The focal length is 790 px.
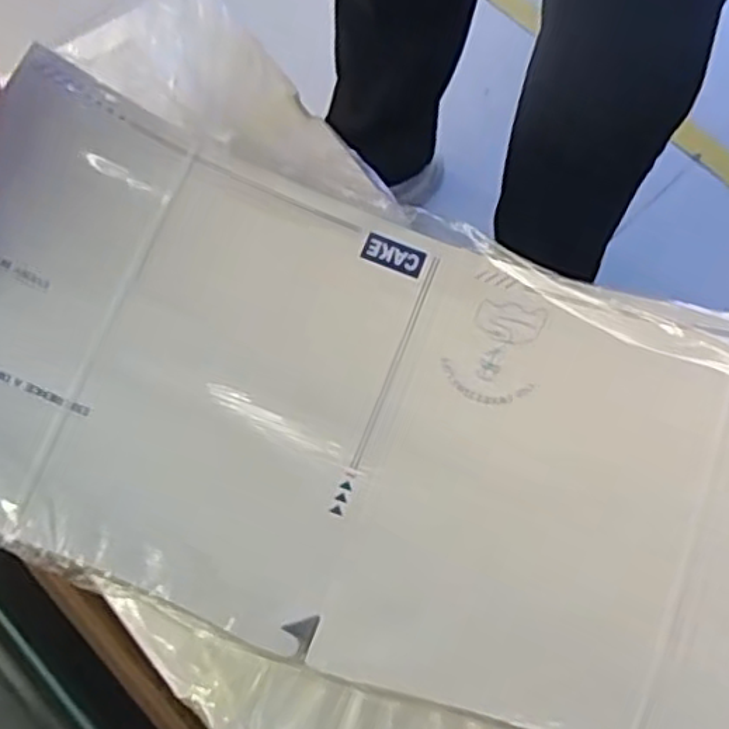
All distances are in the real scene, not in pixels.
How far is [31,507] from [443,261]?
268 mm

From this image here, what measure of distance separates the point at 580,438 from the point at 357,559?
14.2cm

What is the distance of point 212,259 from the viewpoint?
47.6 cm

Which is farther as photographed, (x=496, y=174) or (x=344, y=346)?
(x=496, y=174)

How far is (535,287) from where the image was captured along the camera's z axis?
0.47 m

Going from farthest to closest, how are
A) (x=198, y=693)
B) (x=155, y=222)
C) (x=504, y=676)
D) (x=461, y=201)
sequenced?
(x=461, y=201)
(x=155, y=222)
(x=198, y=693)
(x=504, y=676)

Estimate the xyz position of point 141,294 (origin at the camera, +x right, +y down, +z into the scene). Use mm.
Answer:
(-125, -37, 460)

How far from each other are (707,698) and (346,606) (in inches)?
7.23

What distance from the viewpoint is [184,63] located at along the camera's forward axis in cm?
59.8

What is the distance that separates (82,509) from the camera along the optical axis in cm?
40.9

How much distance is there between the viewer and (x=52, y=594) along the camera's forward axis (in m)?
0.57

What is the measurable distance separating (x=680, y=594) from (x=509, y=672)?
96 mm

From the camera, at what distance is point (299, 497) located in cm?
42.7

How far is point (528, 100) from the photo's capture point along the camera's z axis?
79.2cm

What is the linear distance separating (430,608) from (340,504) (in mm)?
74

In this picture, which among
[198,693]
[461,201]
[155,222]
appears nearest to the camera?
[198,693]

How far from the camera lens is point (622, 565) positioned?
1.301 feet

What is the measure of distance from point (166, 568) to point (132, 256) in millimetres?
179

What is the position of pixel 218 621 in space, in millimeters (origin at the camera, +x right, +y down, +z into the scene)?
(-74, 132, 394)

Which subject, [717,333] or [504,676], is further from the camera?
[717,333]

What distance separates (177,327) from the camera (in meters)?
0.46

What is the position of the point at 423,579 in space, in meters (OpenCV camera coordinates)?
(0.032, 0.117, 0.412)

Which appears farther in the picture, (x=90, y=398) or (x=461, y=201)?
(x=461, y=201)
